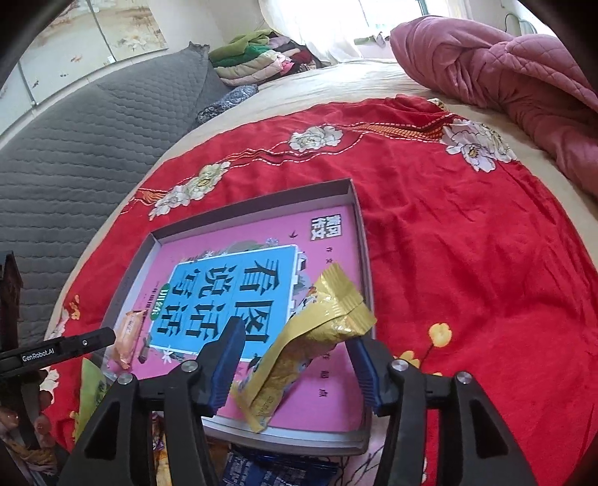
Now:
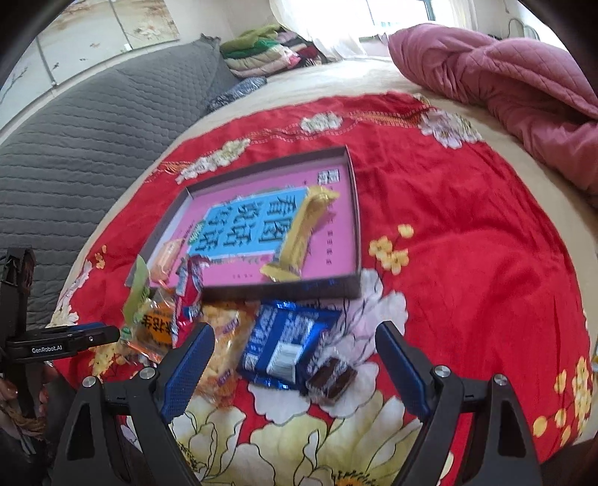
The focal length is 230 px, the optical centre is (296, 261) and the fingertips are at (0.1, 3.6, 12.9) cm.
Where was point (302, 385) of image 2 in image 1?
out of view
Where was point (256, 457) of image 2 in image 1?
out of view
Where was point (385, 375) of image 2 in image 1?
out of view
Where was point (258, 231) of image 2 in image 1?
[228, 319]
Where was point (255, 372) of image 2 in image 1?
out of view
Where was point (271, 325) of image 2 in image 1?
[244, 481]
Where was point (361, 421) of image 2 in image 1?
out of view
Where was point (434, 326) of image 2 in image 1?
out of view
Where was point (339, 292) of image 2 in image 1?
[334, 452]
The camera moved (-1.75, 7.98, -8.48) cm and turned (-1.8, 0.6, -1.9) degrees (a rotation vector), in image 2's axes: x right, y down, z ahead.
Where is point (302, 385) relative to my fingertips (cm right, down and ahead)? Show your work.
Match in image 1: out of view, so can't triangulate
Estimated depth ≈ 15.1 cm
Right of the camera ≈ 0.4 cm
Down from the camera ≈ 9.1 cm
Offset = (right, down, depth) - fingertips = (0.4, 9.1, 15.1) - (0.1, 3.6, 12.9) = (0.3, 5.5, 2.2) cm
Would the fingertips close on that exact spot? no
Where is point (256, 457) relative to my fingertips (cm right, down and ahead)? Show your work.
Match in image 1: out of view, so can't triangulate
Estimated depth ≈ 11.9 cm
Right of the camera ≈ -2.9 cm
Down from the camera ≈ 14.2 cm
Offset = (right, down, depth) - fingertips = (-2.9, 14.2, 11.9) - (0.1, 3.6, 12.9) = (-3.0, 10.6, -1.0) cm
Would the fingertips close on that exact spot? no
